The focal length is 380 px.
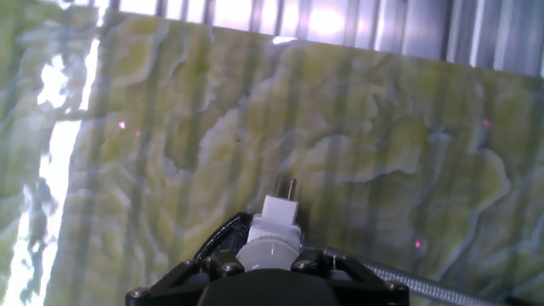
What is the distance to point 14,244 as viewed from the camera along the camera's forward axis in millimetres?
334

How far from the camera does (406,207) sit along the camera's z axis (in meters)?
0.32

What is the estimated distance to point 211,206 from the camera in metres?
0.33

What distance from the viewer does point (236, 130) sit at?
325 mm

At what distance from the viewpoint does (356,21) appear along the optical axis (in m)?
0.32

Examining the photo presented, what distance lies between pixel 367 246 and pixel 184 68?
0.22m

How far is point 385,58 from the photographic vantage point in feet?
1.05

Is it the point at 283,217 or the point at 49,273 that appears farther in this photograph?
the point at 49,273

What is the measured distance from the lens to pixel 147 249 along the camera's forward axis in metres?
0.33

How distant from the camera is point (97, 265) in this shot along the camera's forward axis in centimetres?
33.2

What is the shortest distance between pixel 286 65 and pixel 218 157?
0.10 meters

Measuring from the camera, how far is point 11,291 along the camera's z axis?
0.34m

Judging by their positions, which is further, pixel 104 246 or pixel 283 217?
pixel 104 246

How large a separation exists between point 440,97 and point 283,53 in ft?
0.45

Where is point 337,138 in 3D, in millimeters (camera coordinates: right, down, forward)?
(53, -9, 323)

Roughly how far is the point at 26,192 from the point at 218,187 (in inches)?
6.53

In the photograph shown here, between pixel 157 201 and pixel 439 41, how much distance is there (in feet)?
0.89

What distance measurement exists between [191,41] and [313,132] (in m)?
0.13

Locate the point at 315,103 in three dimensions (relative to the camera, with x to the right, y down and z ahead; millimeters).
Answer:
(35, -39, 322)

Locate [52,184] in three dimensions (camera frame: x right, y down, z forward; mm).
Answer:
(-191, 30, 331)
